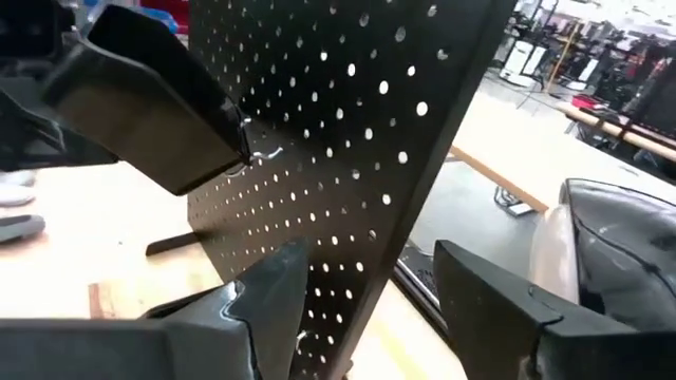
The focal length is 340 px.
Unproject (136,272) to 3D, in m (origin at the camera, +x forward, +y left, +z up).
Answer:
(0.408, 0.244, -0.099)

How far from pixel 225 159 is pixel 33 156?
127 mm

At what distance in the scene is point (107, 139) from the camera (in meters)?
0.174

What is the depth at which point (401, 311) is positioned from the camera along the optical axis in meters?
0.456

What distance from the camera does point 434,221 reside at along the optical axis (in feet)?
7.135

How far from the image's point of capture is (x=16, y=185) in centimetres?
46.7

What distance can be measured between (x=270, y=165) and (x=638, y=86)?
2.267 m

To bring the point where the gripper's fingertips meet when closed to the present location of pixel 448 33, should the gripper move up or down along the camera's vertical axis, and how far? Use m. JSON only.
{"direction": "up", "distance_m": 0.080}

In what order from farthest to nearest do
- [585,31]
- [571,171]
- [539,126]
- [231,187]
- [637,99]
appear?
[585,31], [637,99], [539,126], [571,171], [231,187]

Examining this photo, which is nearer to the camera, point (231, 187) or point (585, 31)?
point (231, 187)

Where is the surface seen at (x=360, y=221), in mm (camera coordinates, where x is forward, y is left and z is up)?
(189, -12, -17)

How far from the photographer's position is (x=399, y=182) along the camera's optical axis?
0.535ft

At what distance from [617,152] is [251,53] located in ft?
7.252

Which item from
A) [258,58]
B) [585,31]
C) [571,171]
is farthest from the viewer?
[585,31]

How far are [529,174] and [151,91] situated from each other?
93.5 centimetres

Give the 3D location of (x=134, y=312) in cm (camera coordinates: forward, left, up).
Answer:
(36.7, 22.2, -13.3)

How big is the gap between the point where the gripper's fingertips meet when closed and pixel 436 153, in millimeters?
61

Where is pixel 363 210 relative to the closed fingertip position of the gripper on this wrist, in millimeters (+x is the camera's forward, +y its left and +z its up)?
(76, -3, 8)

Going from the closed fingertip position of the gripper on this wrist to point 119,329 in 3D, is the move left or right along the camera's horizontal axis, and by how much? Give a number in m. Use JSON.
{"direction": "left", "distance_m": 0.033}

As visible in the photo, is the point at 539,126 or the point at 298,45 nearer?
the point at 298,45

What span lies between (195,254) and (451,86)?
0.415 m

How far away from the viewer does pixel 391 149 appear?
164 mm

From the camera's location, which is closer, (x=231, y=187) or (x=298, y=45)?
(x=298, y=45)

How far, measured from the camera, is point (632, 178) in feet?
3.418

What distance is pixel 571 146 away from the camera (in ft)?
3.903

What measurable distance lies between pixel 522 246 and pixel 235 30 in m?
2.327

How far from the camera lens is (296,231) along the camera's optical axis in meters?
0.247
